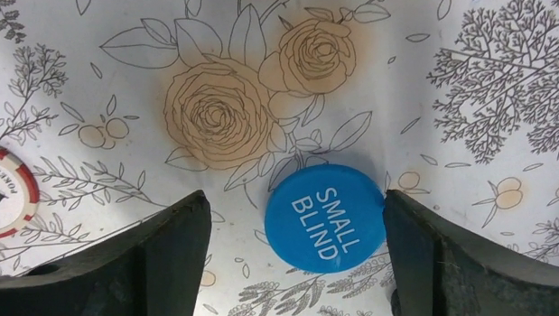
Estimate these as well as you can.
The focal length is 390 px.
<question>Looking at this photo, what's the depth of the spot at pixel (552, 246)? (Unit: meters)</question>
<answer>0.166 meters.</answer>
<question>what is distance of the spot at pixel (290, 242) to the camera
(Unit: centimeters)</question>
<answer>16.2 centimeters.</answer>
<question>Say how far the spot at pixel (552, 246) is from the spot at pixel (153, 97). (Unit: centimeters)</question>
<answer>17.8 centimeters.</answer>
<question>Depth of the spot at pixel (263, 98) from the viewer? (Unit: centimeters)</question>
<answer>14.0 centimeters.</answer>
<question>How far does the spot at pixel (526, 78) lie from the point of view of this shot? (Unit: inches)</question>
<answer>5.3 inches.</answer>
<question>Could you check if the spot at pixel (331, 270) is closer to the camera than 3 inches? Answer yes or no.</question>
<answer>No.</answer>
